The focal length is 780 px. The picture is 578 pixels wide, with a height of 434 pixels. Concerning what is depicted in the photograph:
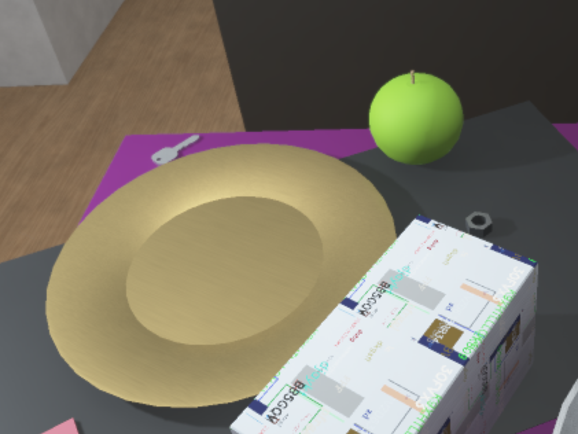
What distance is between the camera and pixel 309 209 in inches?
22.54

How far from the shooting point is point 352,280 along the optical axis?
508mm

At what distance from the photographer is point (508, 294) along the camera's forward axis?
1.250 feet

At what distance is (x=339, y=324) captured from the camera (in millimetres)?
386

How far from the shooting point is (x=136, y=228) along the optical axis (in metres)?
0.59

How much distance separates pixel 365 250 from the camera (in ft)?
1.72

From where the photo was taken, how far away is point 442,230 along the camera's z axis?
1.379 ft

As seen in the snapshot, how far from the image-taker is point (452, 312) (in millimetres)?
379
